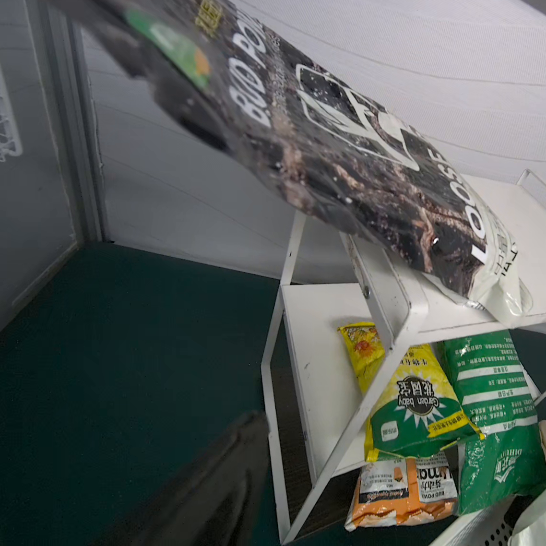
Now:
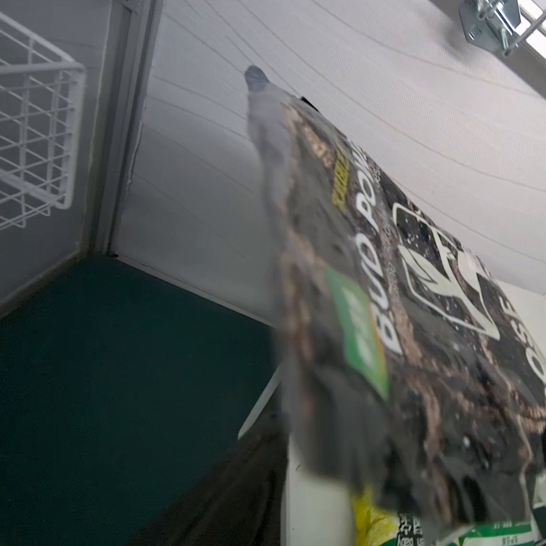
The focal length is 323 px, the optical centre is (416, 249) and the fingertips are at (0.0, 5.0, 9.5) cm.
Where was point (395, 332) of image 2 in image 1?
[267, 118]
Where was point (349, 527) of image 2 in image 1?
[350, 379]
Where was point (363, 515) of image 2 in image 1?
[359, 361]
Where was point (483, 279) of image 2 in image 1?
[409, 134]
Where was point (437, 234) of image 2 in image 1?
[352, 93]
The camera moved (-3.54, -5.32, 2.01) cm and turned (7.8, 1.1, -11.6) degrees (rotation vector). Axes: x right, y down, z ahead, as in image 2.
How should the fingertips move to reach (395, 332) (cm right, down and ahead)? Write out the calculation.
Match in image 1: (267, 118)
Lens distortion: small
Without the rotation = (267, 118) rotated by (-7.8, -1.1, 11.6) degrees = (291, 140)
Parallax in y = 140 - 332 = -192 px
Pixels from centre = 140 - 249 = -109 px
Depth = (focal length * move down - pixels from centre * move ahead) / parallax = (323 * (-5.32) - (-109) * 2.01) / (-192) = (-1718.36 - (-219.09)) / (-192) = -1499.27 / (-192) = 7.8 cm
Right of the camera = (x - centre x) * depth / focal length = (395 - 416) * 7.8 / 323 = -0.5 cm
Down from the camera = (y - centre y) * depth / focal length = (332 - 249) * 7.8 / 323 = 2.0 cm
From the fingertips = (right, down, depth) - fingertips = (-0.5, 2.0, 7.8) - (0.0, 5.0, 9.5) = (-0.5, -3.0, -1.7) cm
Would the fingertips close on that exact spot? no
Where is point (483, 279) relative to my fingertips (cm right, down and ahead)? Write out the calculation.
Match in image 1: (409, 134)
Lens distortion: small, but non-square pixels can throw off triangulation
Estimated depth: about 17.3 cm
Right of the camera = (x - centre x) * depth / focal length = (483 - 416) * 17.3 / 323 = 3.6 cm
Down from the camera = (y - centre y) * depth / focal length = (279 - 249) * 17.3 / 323 = 1.6 cm
From the fingertips = (right, down, depth) - fingertips = (3.6, 1.6, 17.3) - (0.0, 5.0, 9.5) = (3.6, -3.4, 7.8) cm
Would the fingertips close on that exact spot? no
